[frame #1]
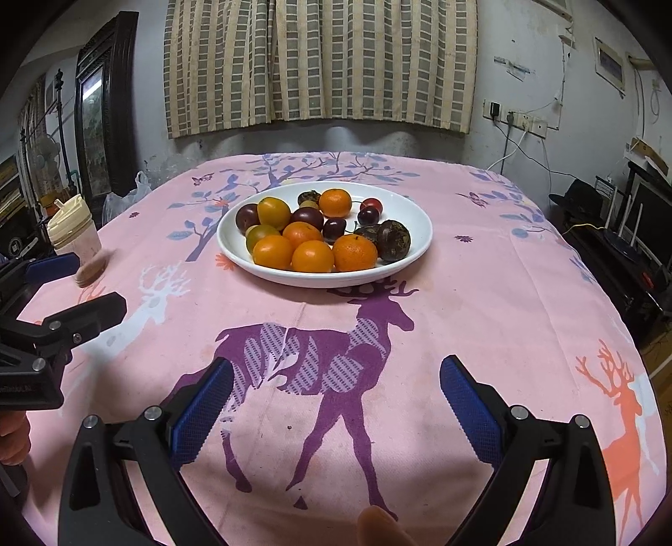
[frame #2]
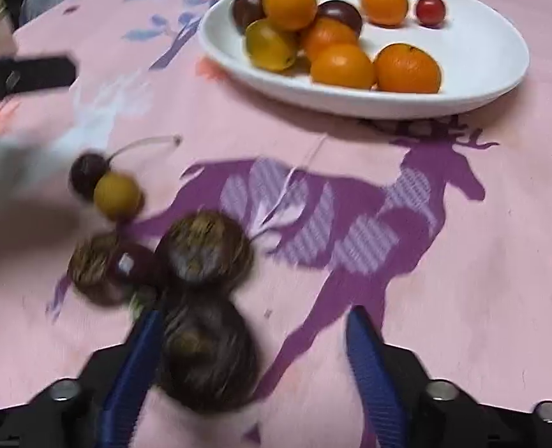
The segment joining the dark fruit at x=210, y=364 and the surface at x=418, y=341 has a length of 8.1 cm.
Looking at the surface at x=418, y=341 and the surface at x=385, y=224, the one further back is the surface at x=385, y=224.
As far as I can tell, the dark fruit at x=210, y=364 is 12.7 cm from the camera.
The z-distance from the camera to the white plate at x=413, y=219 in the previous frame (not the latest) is 31.7 cm.
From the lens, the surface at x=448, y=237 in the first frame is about 31.8 cm away.
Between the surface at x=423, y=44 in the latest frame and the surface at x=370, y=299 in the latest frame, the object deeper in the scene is the surface at x=423, y=44 in the latest frame.
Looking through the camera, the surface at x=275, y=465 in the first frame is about 12.5 cm away.
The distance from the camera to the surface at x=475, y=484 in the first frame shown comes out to 10.5 cm.
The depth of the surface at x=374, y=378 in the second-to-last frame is 17.2 cm.
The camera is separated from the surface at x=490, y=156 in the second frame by 20.1 cm.
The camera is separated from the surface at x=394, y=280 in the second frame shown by 16.3 cm.
